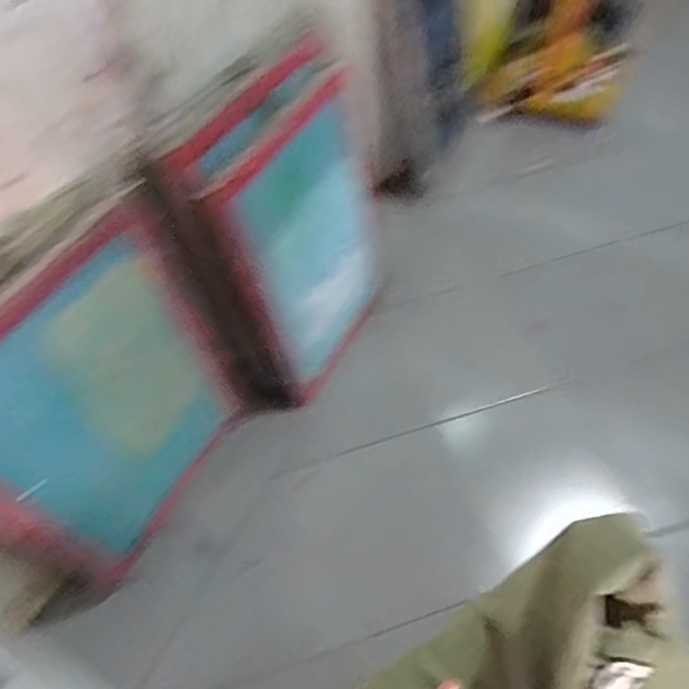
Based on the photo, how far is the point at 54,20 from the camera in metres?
0.81

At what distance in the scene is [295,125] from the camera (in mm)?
1115

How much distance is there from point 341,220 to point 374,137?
1.913 feet

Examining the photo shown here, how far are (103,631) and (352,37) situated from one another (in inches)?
62.29

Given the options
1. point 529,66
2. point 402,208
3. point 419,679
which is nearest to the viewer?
point 419,679

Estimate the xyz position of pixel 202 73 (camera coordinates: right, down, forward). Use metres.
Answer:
(-0.291, -0.555, 1.091)

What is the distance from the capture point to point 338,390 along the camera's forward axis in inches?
59.63

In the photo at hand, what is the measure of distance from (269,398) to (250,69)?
0.74 meters

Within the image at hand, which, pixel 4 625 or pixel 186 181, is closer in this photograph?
pixel 186 181

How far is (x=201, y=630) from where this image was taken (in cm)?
117.5

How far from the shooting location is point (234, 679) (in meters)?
1.15

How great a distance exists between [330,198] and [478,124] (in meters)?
1.49

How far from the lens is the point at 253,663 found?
1.17 m

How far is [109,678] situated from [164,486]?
15.39 inches

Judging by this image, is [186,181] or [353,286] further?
[353,286]

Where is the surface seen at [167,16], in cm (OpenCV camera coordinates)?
(-31.6, -58.6, 94.9)

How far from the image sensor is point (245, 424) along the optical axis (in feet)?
4.27

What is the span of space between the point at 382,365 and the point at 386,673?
4.310 feet

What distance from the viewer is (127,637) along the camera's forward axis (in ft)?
3.71

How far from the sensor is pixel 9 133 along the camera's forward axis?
0.75 metres

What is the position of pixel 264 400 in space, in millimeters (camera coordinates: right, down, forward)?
(-199, 140, 1325)

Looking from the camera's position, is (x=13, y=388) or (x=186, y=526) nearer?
(x=13, y=388)

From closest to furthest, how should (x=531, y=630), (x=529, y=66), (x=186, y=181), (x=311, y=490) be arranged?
(x=531, y=630)
(x=186, y=181)
(x=311, y=490)
(x=529, y=66)
